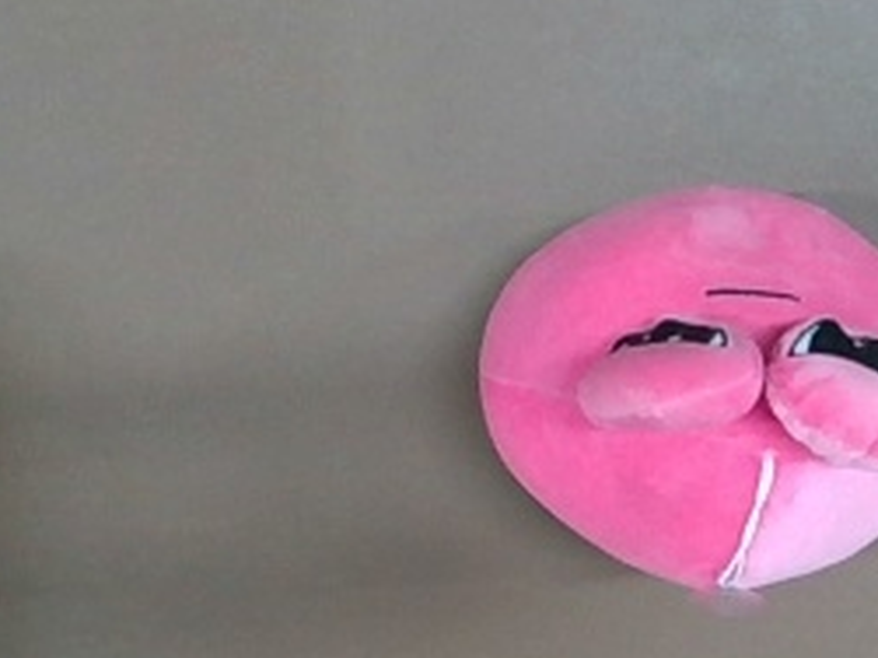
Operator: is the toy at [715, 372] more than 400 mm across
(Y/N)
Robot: N
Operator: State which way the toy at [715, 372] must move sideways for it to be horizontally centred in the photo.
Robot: left
